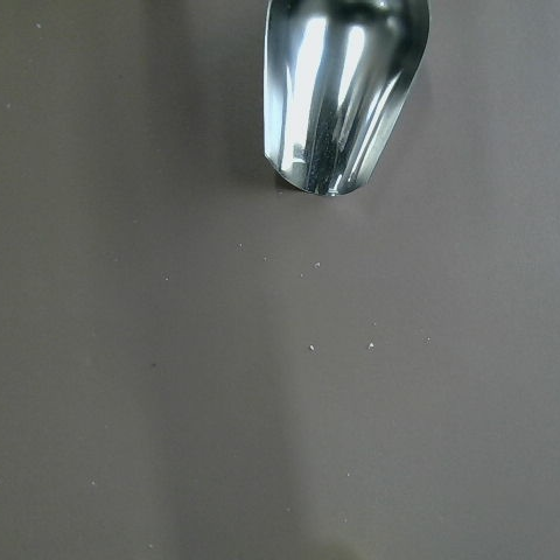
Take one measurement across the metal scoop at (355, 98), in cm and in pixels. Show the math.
Actual size ~ 8.9 cm
Endpoints: (263, 98), (406, 98)
Size in the image = 406 - 263 = 143 px
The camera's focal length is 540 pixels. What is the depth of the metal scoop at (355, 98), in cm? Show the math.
Distance = focal length * actual size / size in the image = 540 * 8.9 / 143 = 33.6 cm
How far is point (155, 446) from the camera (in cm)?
35.9
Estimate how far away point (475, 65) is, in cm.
35.5
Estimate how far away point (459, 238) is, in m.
0.356
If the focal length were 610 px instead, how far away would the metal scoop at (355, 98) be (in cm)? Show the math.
Distance = focal length * actual size / size in the image = 610 * 8.9 / 143 = 38.0 cm
